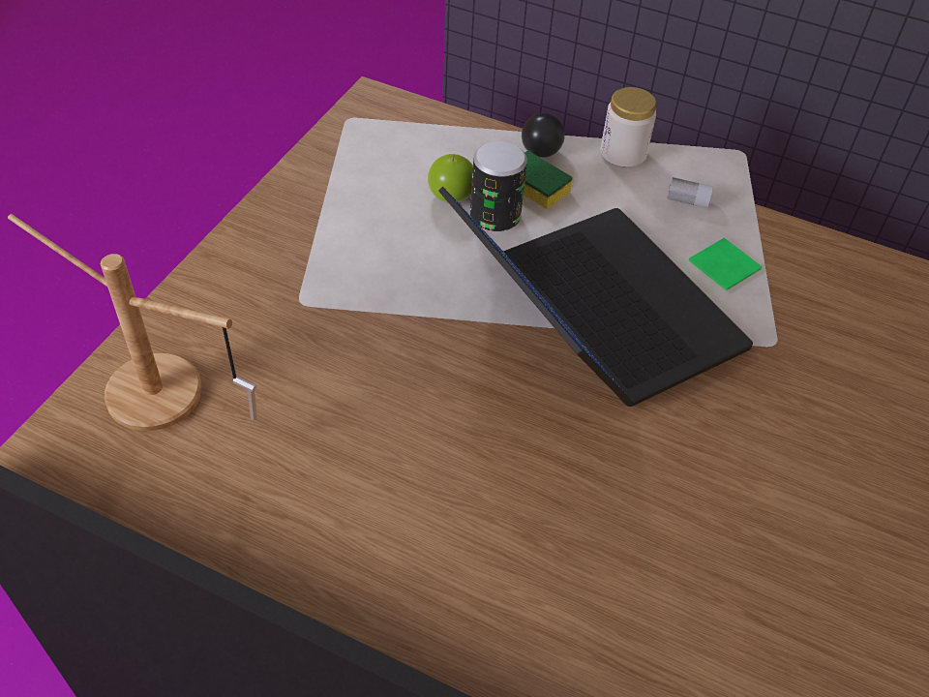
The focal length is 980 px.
the point at (x=463, y=134) distance from viewpoint: 156 centimetres
spatial distance the tile at (x=725, y=263) to the ball at (x=543, y=135): 33 centimetres
straight-line distance the laptop at (x=619, y=303) to the can at (x=497, y=186): 23 centimetres
camera proximity the can at (x=497, y=186) vs the point at (x=263, y=679): The point at (x=263, y=679)
depth to the tile at (x=725, y=263): 138 centimetres
the ball at (x=543, y=135) depth value: 148 centimetres
the laptop at (x=619, y=303) z distance from camera: 131 centimetres
